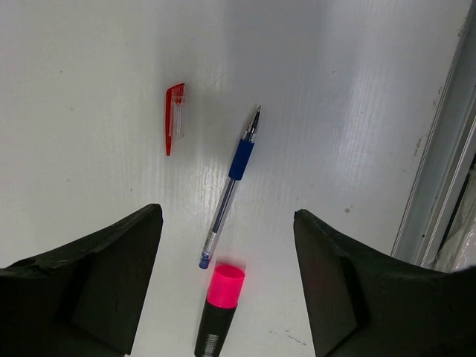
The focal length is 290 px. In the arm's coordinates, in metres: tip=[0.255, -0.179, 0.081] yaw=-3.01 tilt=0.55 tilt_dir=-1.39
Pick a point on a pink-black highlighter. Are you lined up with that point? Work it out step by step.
Pink-black highlighter: at (228, 277)
Going straight down, the gripper lands at: (232, 174)
Gap right in the image ≈ -0.003 m
Gap up in the image ≈ -0.086 m
Image right, in the arm's axes = (cos(yaw), sin(yaw)) = (cos(-3.01), sin(-3.01)) = (-0.991, -0.131)
Image up, in the arm's axes = (-sin(yaw), cos(yaw)) = (0.131, -0.991)
Move = gap right * image right + gap up * image up = -0.003 * (-0.991, -0.131) + (-0.086) * (0.131, -0.991) = (-0.008, 0.086) m
Goal = tip + move = (0.255, -0.179) + (-0.008, 0.086) = (0.247, -0.093) m
Distance to move = sqrt((-0.008)^2 + 0.086^2) = 0.086 m
Lined up (within 0.02 m)? 0.086 >= 0.02, so no
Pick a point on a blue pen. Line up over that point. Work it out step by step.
Blue pen: at (247, 143)
Going straight down, the gripper lands at: (232, 174)
Gap right in the image ≈ 0.010 m
Gap up in the image ≈ 0.023 m
Image right, in the arm's axes = (cos(yaw), sin(yaw)) = (cos(-3.01), sin(-3.01)) = (-0.991, -0.131)
Image up, in the arm's axes = (-sin(yaw), cos(yaw)) = (0.131, -0.991)
Move = gap right * image right + gap up * image up = 0.010 * (-0.991, -0.131) + 0.023 * (0.131, -0.991) = (-0.007, -0.024) m
Goal = tip + move = (0.255, -0.179) + (-0.007, -0.024) = (0.248, -0.203) m
Distance to move = sqrt((-0.007)^2 + (-0.024)^2) = 0.025 m
Lined up to begin with (within 0.02 m)? 0.025 >= 0.02, so no
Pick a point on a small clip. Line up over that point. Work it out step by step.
Small clip: at (175, 93)
Going straight down, the gripper lands at: (232, 174)
Gap right in the image ≈ -0.039 m
Gap up in the image ≈ 0.056 m
Image right, in the arm's axes = (cos(yaw), sin(yaw)) = (cos(-3.01), sin(-3.01)) = (-0.991, -0.131)
Image up, in the arm's axes = (-sin(yaw), cos(yaw)) = (0.131, -0.991)
Move = gap right * image right + gap up * image up = -0.039 * (-0.991, -0.131) + 0.056 * (0.131, -0.991) = (0.046, -0.050) m
Goal = tip + move = (0.255, -0.179) + (0.046, -0.050) = (0.301, -0.229) m
Distance to move = sqrt(0.046^2 + (-0.050)^2) = 0.068 m
Lined up to begin with (within 0.02 m)? 0.068 >= 0.02, so no
